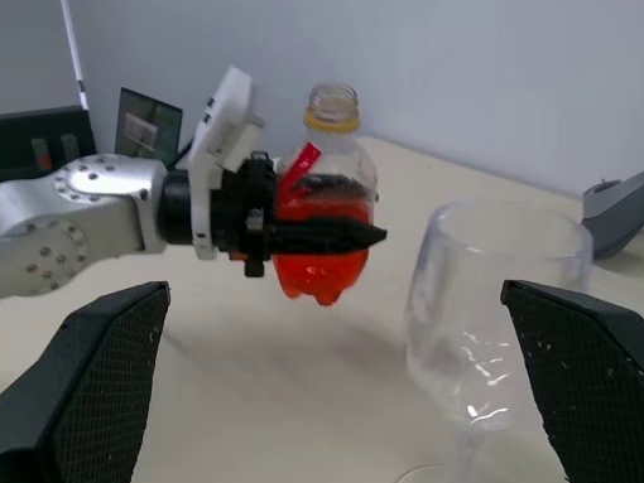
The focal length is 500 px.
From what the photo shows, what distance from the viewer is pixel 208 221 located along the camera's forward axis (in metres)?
0.296

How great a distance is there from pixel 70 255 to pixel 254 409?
0.506ft

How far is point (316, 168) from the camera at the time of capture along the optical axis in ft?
0.980

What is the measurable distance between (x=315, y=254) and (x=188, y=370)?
0.140 metres

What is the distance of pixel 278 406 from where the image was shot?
333 millimetres

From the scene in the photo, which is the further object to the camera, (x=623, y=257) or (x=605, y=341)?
(x=623, y=257)

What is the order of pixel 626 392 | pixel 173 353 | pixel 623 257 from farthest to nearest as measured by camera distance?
1. pixel 623 257
2. pixel 173 353
3. pixel 626 392

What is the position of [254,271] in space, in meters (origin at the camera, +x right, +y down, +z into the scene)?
(-0.043, 0.020, 0.318)

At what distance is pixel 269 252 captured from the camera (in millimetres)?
304

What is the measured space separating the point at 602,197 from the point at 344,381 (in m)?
0.351

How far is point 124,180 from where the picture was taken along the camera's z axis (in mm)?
292

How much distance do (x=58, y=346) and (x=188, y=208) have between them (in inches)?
9.40

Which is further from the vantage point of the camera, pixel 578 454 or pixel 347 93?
pixel 347 93

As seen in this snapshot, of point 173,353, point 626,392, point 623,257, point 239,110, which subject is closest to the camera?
point 626,392

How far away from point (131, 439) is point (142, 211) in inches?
9.31

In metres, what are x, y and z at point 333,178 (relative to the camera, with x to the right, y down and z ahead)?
(0.007, -0.038, 0.300)

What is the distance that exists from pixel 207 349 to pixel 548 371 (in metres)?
0.326

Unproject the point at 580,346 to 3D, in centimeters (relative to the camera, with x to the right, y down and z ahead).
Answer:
(4.1, 1.7, 8.1)

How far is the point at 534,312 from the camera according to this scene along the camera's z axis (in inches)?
3.74

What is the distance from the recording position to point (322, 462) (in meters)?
0.297

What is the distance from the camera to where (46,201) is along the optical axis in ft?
0.883

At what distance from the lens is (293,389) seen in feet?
1.143
